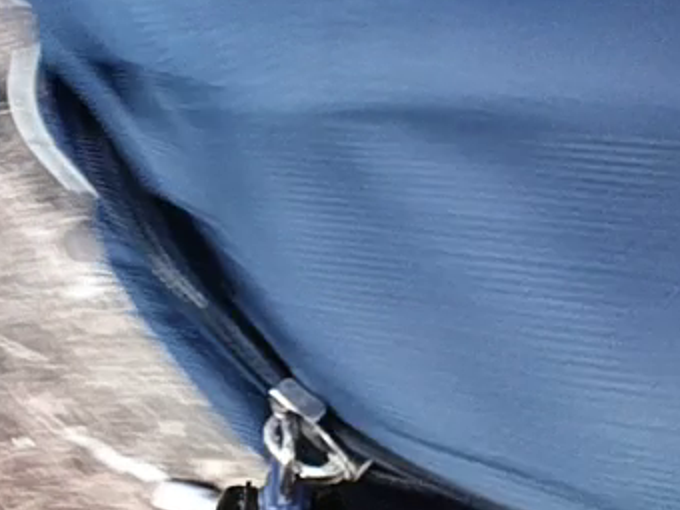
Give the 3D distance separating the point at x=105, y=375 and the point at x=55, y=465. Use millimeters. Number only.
50
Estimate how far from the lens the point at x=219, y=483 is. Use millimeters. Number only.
218
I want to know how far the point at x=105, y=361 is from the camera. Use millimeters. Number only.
234
